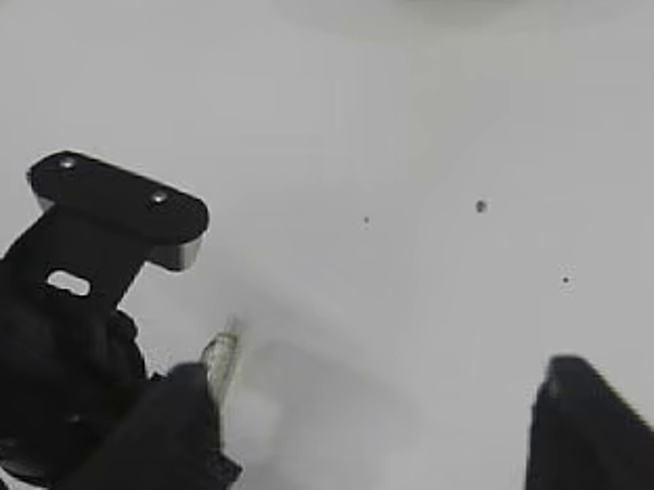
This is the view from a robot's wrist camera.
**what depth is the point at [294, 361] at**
520 mm

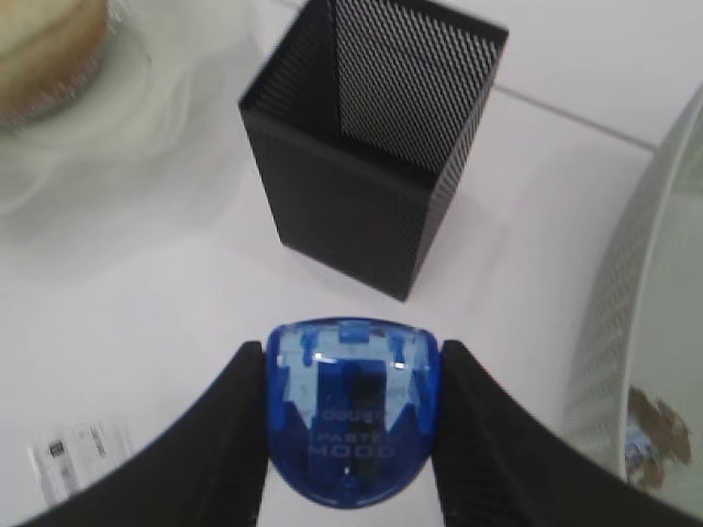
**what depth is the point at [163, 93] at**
303 mm

